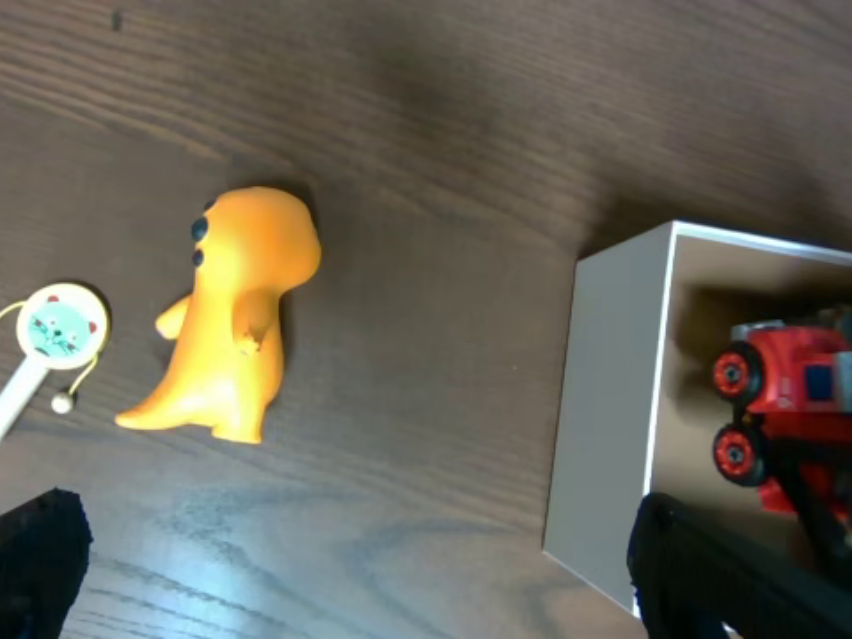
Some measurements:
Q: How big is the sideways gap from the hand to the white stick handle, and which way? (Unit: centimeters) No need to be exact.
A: left 19
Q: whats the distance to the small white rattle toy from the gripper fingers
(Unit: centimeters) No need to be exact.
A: 29
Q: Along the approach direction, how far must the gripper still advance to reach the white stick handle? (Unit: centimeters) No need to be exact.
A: 21
